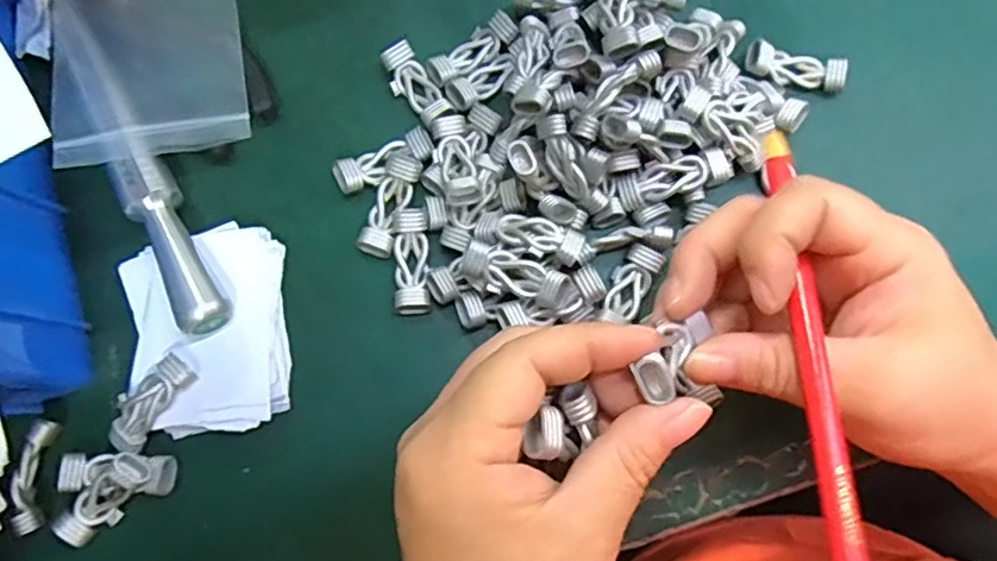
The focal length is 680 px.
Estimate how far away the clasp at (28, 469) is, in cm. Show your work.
Endpoints: (42, 418), (21, 536)
True size ≈ 4.9 cm
Size in the image = √((42 - 21)² + (536 - 418)²) = 120 px
Distance from the camera = focal length · true size / size in the image = 680 · 4.9 / 120 = 27.8 cm
